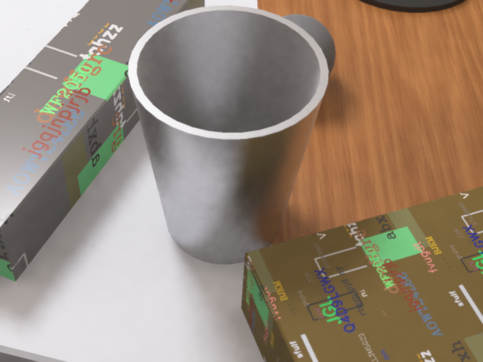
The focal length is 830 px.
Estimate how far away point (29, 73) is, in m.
0.377
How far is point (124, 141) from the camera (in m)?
0.401
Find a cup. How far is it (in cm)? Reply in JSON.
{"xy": [226, 93], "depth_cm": 35.4}
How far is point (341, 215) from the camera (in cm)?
37.6
